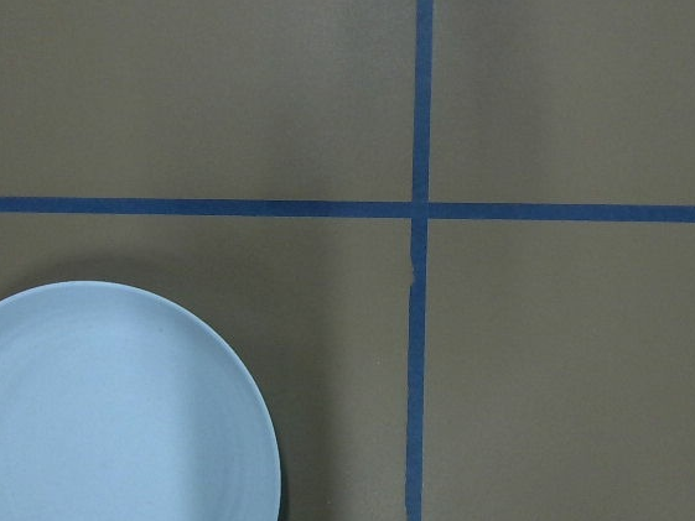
3D distance between the spot at (623, 411) and the spot at (452, 379):
4.1 inches
camera range to the spot at (97, 465):
14.2 inches
camera-to-spot at (310, 418) distance:
14.1 inches
depth to the spot at (488, 104):
13.8 inches
